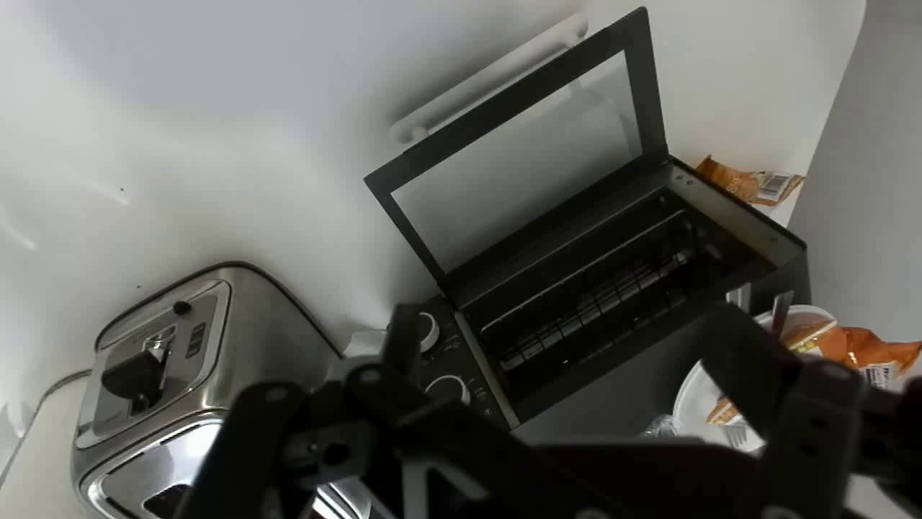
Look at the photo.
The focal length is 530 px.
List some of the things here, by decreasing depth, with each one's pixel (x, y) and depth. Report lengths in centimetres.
- orange snack wrapper: [764, 188], 60.6 cm
- black toaster oven: [578, 257], 56.4 cm
- clear plastic wrapper: [666, 425], 48.8 cm
- white bowl: [698, 395], 45.4 cm
- orange snack wrapper: [882, 362], 42.6 cm
- fork: [782, 302], 42.3 cm
- silver metal toaster: [165, 377], 39.9 cm

